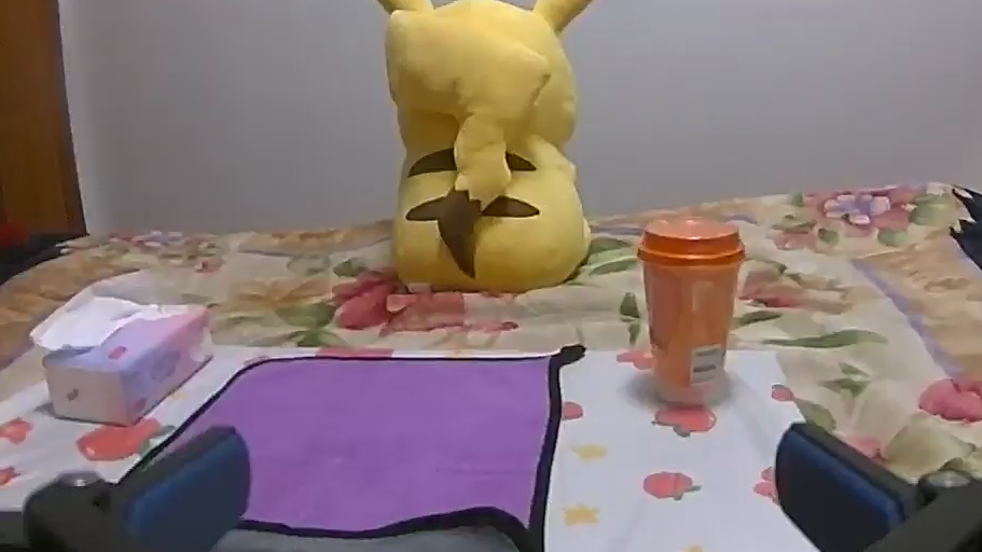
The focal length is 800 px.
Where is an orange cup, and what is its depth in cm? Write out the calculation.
Location: (689, 260)
Opposite edges: (692, 219), (692, 402)
Apparent size = 402 − 219 = 183 px
Physical size ≈ 14.2 cm
Depth = focal length × physical size ÷ apparent size = 800 × 14.2 ÷ 183 = 62.1 cm
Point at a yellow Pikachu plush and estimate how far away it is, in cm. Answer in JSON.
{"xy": [480, 80], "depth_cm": 88.4}
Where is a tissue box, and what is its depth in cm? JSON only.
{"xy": [114, 382], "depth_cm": 58.7}
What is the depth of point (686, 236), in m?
0.58
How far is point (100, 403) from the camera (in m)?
0.59
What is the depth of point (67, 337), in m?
0.61
